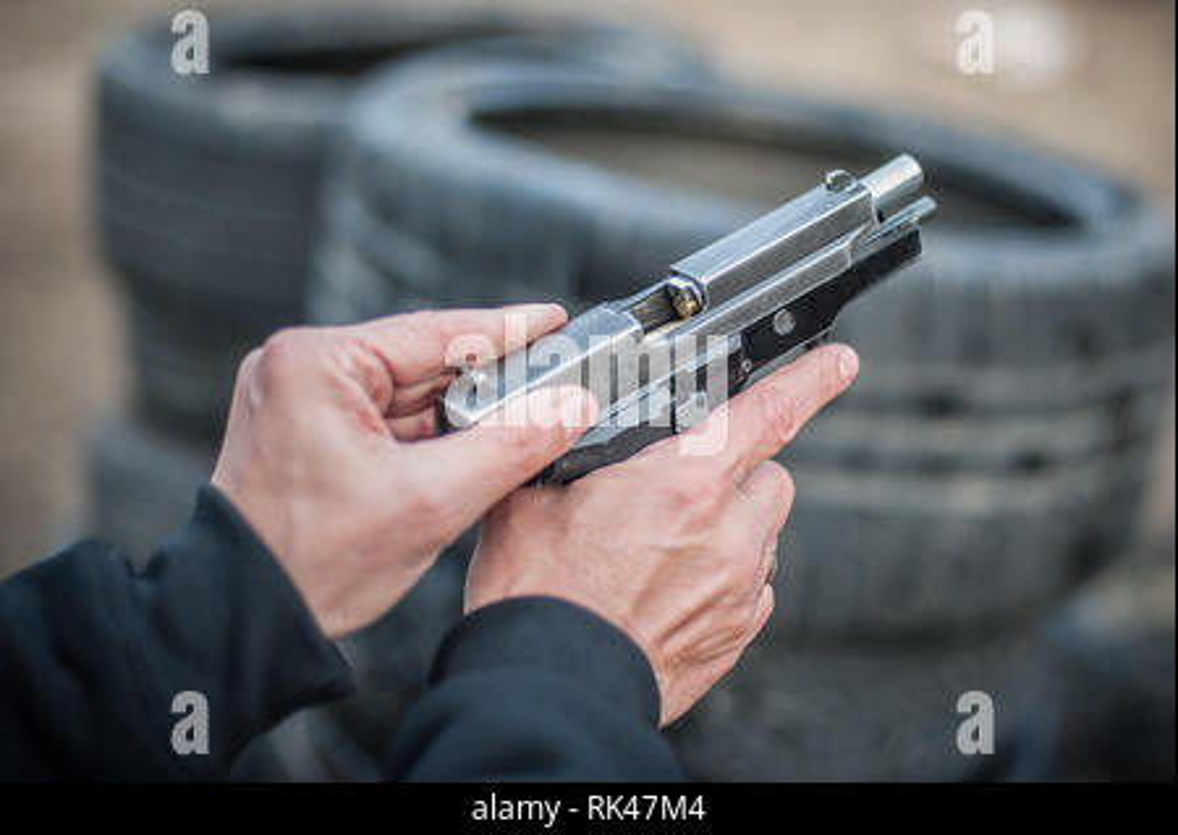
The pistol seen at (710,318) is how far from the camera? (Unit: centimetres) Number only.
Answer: 66.3
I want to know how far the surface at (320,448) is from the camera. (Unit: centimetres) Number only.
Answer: 58.9
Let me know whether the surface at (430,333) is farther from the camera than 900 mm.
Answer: no
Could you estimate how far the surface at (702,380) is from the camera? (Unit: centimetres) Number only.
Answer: 67.4
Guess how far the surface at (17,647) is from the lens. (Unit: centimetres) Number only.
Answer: 57.9
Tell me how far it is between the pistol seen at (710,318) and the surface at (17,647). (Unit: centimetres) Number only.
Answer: 26.3
